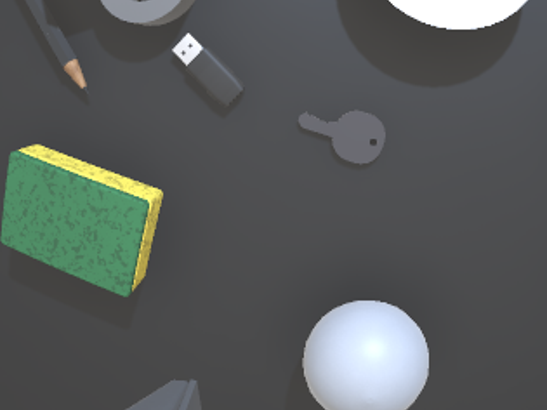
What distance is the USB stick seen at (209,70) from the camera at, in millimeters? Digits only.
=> 240
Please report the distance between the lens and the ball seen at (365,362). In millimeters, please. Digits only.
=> 215
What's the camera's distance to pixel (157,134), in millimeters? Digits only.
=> 260
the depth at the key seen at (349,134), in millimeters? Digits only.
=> 244
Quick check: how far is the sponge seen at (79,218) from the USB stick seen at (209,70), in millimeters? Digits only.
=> 104
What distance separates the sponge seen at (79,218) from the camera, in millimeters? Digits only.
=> 249
